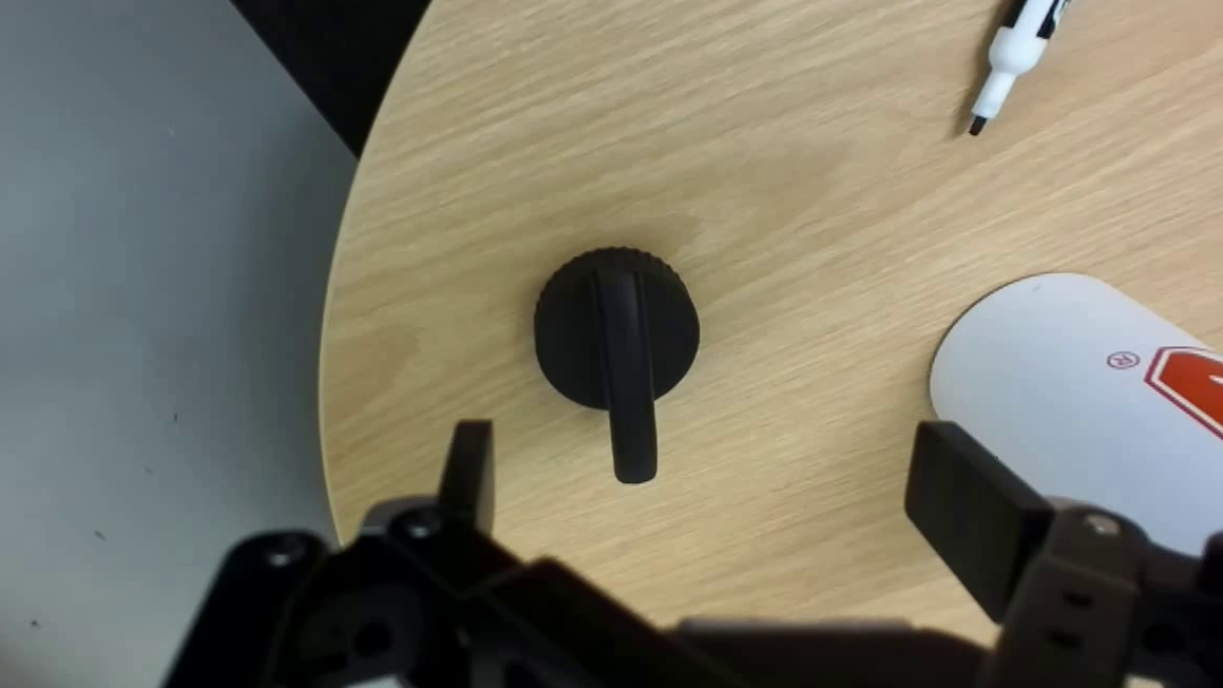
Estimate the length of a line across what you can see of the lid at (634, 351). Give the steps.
Physical size ≈ 6.5 cm
Edge pixels: (568, 399), (694, 309)
Size in pixels = √((694 - 568)² + (399 - 309)²) = 155 px
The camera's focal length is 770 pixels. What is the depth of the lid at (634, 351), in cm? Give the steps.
Distance from the camera = focal length × physical size / size in pixels = 770 × 6.5 / 155 = 32.3 cm
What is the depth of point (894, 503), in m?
0.39
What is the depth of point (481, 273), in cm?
31.9
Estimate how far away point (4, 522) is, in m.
0.32
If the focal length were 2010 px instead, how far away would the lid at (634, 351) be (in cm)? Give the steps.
Distance from the camera = focal length × physical size / size in pixels = 2010 × 6.5 / 155 = 84.3 cm
